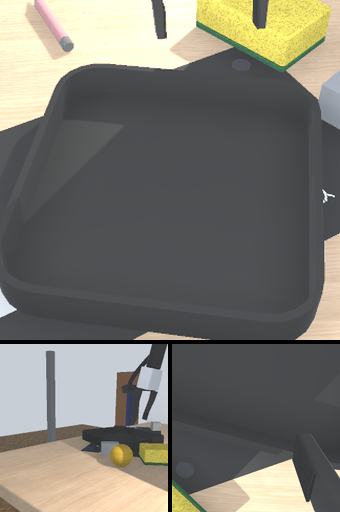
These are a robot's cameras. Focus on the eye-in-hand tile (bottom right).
> how far away is pixel (x=338, y=382) from the camera in this shot
(Unit: centimeters) A rough figure will do. Answer in a sentence.
Its depth is about 18 centimetres.
> how far apart pixel (x=294, y=510) and the coin @ (x=185, y=469)
(Unit: centimeters) A rough figure will do. Tell me briefly.
Looks like 13 centimetres.
> Of pixel (x=225, y=428) and the coin @ (x=185, y=469), which lies nearer to the camera? Tell me briefly.
Pixel (x=225, y=428), by the look of it.
> How do pixel (x=223, y=389) and pixel (x=294, y=510) compare, which is closer to the camera? Tell me briefly.
Pixel (x=223, y=389), it seems.
> Report the point-to-point distance between pixel (x=225, y=428) and pixel (x=176, y=493). (Unit: centimeters) A rough figure will do. Tell me briefly.
Best guess: 9 centimetres.
> Tell me how far into the scene pixel (x=204, y=446) sits, measured from the camera. (Unit: centimeters) A rough figure will do. Tell me briefly.
Estimated at 19 centimetres.
> How far is pixel (x=181, y=484) from where the picture was taken? (Unit: centimeters) A rough figure will do. Tell me briefly.
Close to 21 centimetres.
